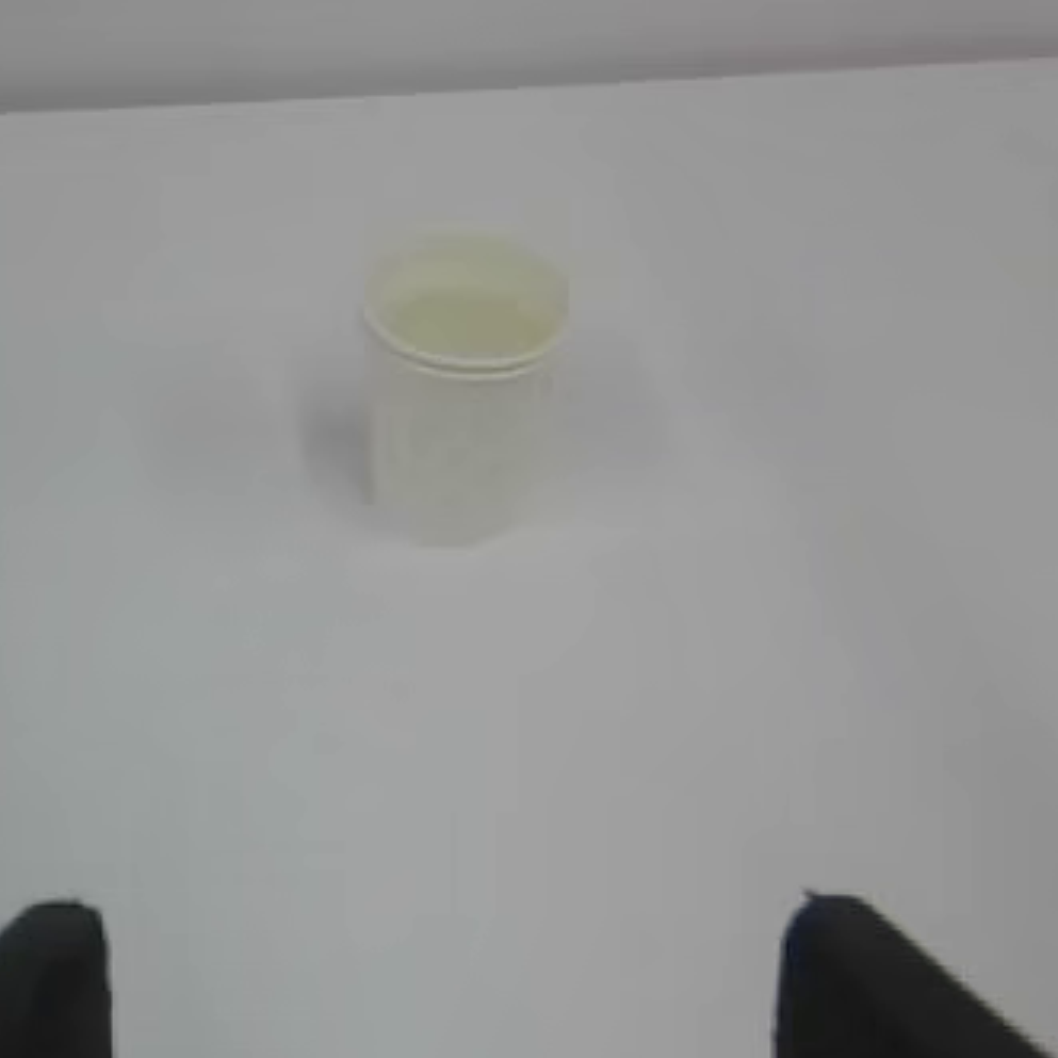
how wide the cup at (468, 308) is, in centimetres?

5.5

